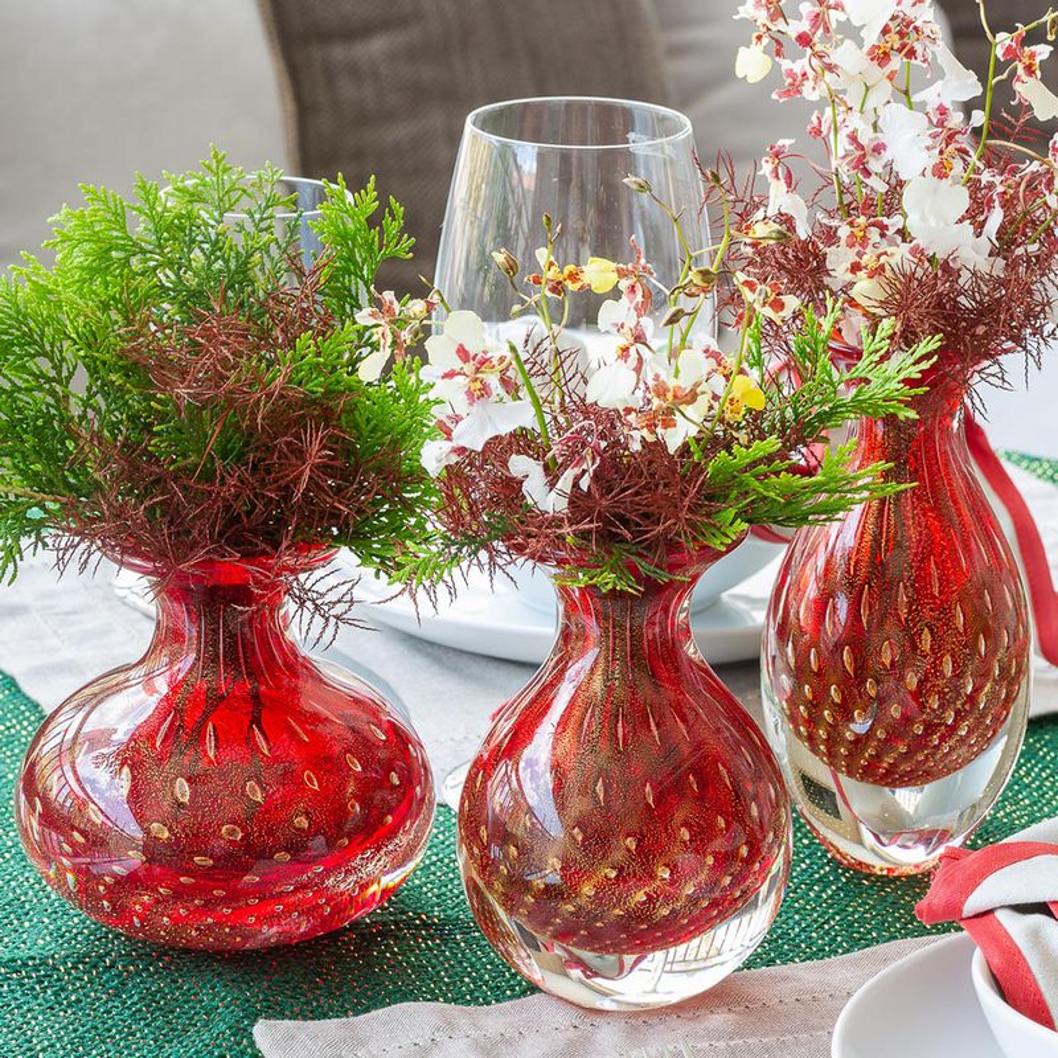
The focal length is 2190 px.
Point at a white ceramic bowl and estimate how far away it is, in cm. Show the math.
Location: (704, 589)
Edge pixels: (519, 591), (780, 552)
Size in the image = √((780 − 519)² + (591 − 552)²) = 264 px
Physical size ≈ 10.2 cm
Distance = focal length × physical size / size in the image = 2190 × 10.2 / 264 = 84.6 cm
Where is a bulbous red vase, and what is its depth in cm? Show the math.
Location: (901, 655)
Edge pixels: (881, 873), (925, 397)
Size in the image = √((925 − 881)² + (873 − 397)²) = 478 px
Physical size ≈ 15.5 cm
Distance = focal length × physical size / size in the image = 2190 × 15.5 / 478 = 71.0 cm
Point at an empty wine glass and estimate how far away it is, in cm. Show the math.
Location: (594, 224)
Edge pixels: (456, 806), (562, 102)
Size in the image = √((562 − 456)² + (806 − 102)²) = 712 px
Physical size ≈ 24.5 cm
Distance = focal length × physical size / size in the image = 2190 × 24.5 / 712 = 75.4 cm
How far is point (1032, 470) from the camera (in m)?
1.065
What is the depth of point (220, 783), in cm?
64.3
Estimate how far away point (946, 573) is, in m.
0.701
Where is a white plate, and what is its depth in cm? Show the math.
Location: (537, 627)
Edge pixels: (366, 615), (763, 623)
Size in the image = √((763 − 366)² + (623 − 615)²) = 397 px
Physical size ≈ 15.2 cm
Distance = focal length × physical size / size in the image = 2190 × 15.2 / 397 = 83.8 cm
